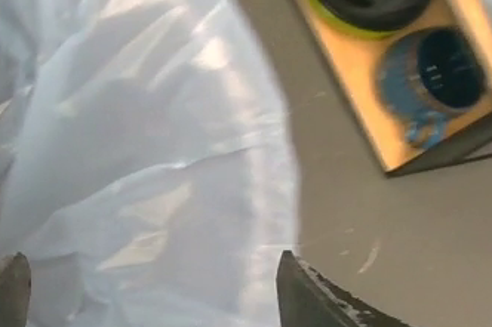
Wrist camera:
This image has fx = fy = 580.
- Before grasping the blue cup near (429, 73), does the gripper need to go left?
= no
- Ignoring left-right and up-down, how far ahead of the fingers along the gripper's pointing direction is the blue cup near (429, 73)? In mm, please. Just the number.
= 314
